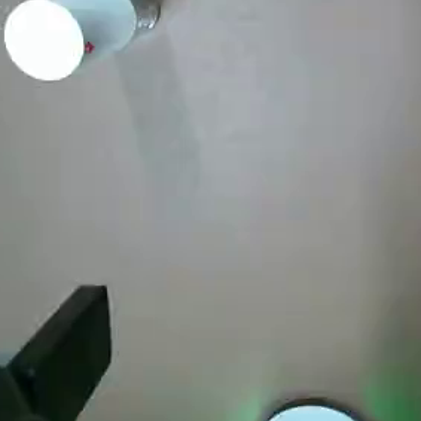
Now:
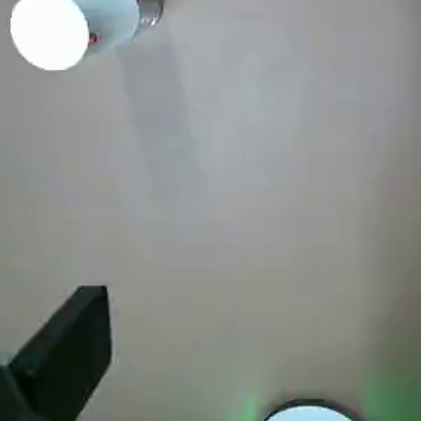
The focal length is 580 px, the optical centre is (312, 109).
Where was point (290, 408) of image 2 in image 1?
[293, 407]
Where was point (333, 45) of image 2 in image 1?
[333, 47]
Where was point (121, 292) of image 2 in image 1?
[120, 290]
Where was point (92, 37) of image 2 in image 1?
[88, 47]
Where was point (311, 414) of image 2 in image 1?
[313, 413]
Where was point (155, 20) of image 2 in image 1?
[153, 22]
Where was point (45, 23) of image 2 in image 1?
[40, 34]
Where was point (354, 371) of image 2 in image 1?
[356, 371]
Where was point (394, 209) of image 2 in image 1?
[395, 211]
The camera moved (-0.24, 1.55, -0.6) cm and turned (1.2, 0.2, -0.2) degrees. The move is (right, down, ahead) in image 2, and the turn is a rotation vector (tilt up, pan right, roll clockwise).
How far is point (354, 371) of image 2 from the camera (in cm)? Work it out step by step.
Same point in image 1: (356, 371)
Lens distortion: small
Corrected for the turn = (356, 371) rotated by (-1.2, -0.2, 0.2) degrees = (353, 386)
Parallax in y = 386 - 371 = 15 px
Pixels from centre = 386 - 109 = 277 px
Depth = (focal length · move down - pixels from centre · move ahead) / parallax = (580 · 1.55 - 277 · (-0.6)) / 15 = (899 - (-166.2)) / 15 = 1065.2 / 15 = 71.0 cm
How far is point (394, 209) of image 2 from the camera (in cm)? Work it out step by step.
Same point in image 1: (395, 211)
Lens distortion: small
Corrected for the turn = (395, 211) rotated by (-1.2, -0.2, 0.2) degrees = (393, 224)
Parallax in y = 224 - 209 = 15 px
Pixels from centre = 224 - 109 = 115 px
Depth = (focal length · move down - pixels from centre · move ahead) / parallax = (580 · 1.55 - 115 · (-0.6)) / 15 = (899 - (-69)) / 15 = 968 / 15 = 64.5 cm
